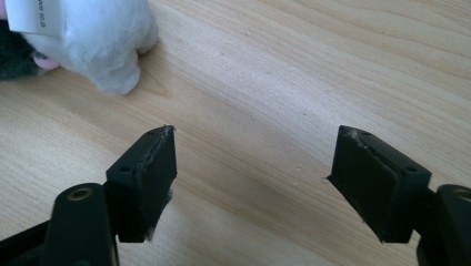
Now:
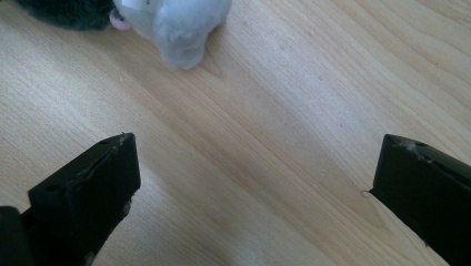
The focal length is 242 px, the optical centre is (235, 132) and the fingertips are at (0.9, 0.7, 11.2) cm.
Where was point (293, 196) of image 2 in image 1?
[273, 201]
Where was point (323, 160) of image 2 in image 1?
[295, 154]
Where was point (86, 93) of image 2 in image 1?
[32, 142]
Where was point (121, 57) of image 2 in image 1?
[64, 99]
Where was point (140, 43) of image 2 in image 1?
[80, 82]
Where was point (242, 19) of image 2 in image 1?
[176, 37]
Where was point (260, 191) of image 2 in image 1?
[235, 203]
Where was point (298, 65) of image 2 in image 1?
[242, 66]
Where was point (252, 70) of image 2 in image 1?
[197, 81]
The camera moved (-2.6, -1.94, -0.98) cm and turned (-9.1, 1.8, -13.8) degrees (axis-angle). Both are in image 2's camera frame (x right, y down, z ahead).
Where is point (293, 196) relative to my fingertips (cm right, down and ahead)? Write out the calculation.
Same point in image 1: (273, 201)
Lens distortion: small
Without the rotation = (273, 201) rotated by (9.1, -1.8, 13.8) degrees = (252, 167)
Disparity in x = 252 - 293 = -41 px
Pixels from centre = 252 - 235 = 17 px
Depth = (focal length * move right - pixels from centre * move ahead) / disparity = (242 * (-2.6) - 17 * (-0.98)) / (-41) = (-629.2 - (-16.66)) / (-41) = -612.54 / (-41) = 14.9 cm
Right of the camera = (x - centre x) * depth / focal length = (293 - 235) * 14.9 / 242 = 3.6 cm
Down from the camera = (y - centre y) * depth / focal length = (196 - 132) * 14.9 / 242 = 3.9 cm
Offset = (right, down, depth) - fingertips = (3.6, 3.9, 14.9) - (0.9, 0.7, 11.2) = (2.7, 3.2, 3.7) cm
Between the fingers? no
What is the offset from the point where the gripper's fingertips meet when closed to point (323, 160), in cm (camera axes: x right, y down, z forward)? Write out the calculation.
Same point in image 1: (295, 154)
Lens distortion: small
Without the rotation = (295, 154) rotated by (9.1, -1.8, 13.8) degrees = (284, 128)
Disparity in x = 284 - 323 = -39 px
Pixels from centre = 284 - 235 = 49 px
Depth = (focal length * move right - pixels from centre * move ahead) / disparity = (242 * (-2.6) - 49 * (-0.98)) / (-39) = (-629.2 - (-48.02)) / (-39) = -581.18 / (-39) = 14.9 cm
Right of the camera = (x - centre x) * depth / focal length = (323 - 235) * 14.9 / 242 = 5.4 cm
Down from the camera = (y - centre y) * depth / focal length = (160 - 132) * 14.9 / 242 = 1.7 cm
Offset = (right, down, depth) - fingertips = (5.4, 1.7, 14.9) - (0.9, 0.7, 11.2) = (4.5, 1.0, 3.7) cm
Between the fingers? no
